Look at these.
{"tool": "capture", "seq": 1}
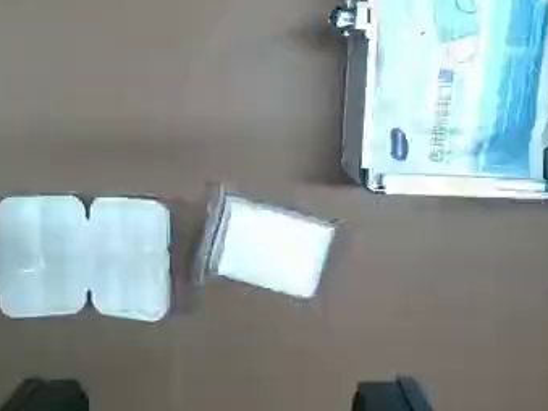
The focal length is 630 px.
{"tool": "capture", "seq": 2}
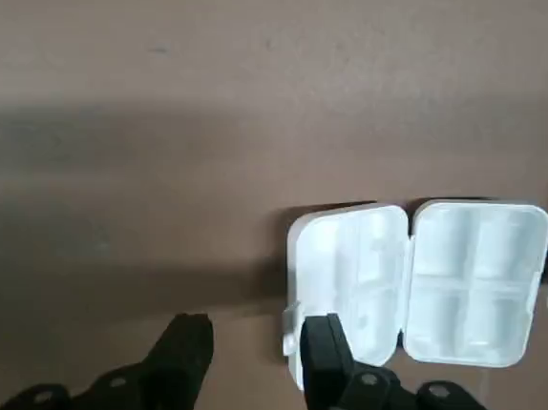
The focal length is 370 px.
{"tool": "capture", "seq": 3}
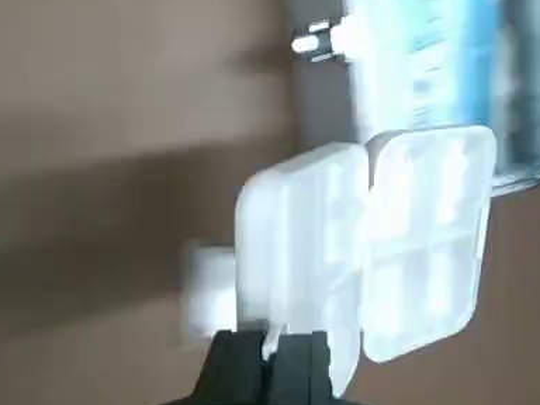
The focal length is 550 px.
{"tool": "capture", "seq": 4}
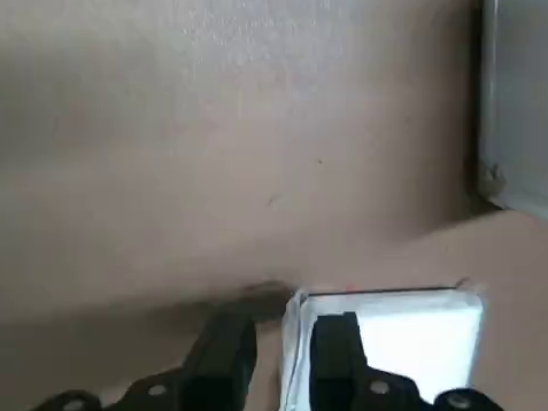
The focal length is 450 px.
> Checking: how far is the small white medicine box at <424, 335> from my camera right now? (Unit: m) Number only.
0.203
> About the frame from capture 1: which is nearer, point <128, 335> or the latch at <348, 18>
latch at <348, 18>
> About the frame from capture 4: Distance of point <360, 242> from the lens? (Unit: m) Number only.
0.200
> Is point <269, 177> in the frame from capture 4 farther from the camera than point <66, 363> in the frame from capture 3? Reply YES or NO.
NO
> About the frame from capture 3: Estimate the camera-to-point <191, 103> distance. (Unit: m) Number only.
0.435
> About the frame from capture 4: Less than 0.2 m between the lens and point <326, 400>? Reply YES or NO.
YES
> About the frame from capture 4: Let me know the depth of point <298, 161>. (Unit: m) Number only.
0.178
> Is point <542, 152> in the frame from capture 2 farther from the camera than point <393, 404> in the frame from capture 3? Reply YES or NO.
NO
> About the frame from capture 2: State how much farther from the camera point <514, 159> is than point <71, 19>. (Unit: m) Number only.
0.052
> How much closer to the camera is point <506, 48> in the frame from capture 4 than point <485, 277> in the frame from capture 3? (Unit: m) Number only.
0.380
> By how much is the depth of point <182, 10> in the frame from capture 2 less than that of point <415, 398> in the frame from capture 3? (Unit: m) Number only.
0.372
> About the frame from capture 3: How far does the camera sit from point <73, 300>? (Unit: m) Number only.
0.435
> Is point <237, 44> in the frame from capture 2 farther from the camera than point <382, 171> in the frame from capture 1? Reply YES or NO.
NO
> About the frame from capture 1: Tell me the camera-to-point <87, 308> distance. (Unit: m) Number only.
0.586
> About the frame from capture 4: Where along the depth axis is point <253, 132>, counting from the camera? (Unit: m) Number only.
0.169
